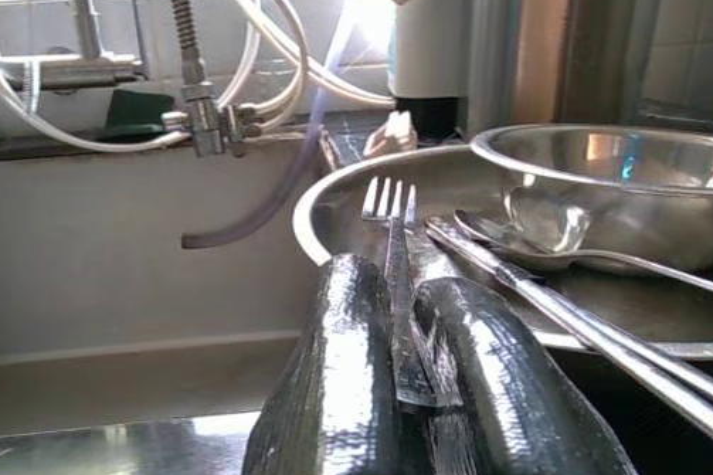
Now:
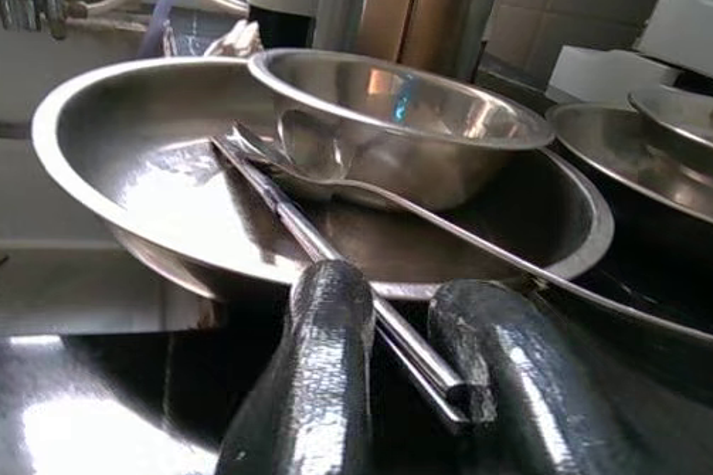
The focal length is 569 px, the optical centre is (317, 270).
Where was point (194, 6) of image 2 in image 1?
[341, 108]
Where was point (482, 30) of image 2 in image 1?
[642, 76]
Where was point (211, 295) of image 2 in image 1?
hidden
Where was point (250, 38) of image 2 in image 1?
[407, 127]
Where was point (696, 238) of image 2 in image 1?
out of view
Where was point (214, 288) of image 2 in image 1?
hidden
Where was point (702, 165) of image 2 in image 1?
out of view
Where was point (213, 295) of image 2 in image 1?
hidden
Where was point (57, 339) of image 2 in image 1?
hidden
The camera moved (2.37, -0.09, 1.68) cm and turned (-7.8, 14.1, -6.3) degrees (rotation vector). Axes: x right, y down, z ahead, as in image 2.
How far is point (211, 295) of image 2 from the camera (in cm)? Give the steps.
In image 1: hidden, so can't triangulate
Depth by eye ≈ 16.0 cm
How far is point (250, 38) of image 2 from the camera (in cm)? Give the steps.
In image 1: (407, 127)
Lens distortion: small
Without the rotation = (407, 127) rotated by (7.8, -14.1, 6.3) degrees = (287, 47)
Shift in x = 287 − 250 = 37 px
Pixels from centre = 287 − 317 = -30 px
Depth = (focal length × move right − pixels from centre × move ahead) ÷ shift = (569 × 2.37 − (-30) × 1.68) ÷ 37 = (1348.53 − (-50.4)) ÷ 37 = 1398.93 ÷ 37 = 37.8 cm
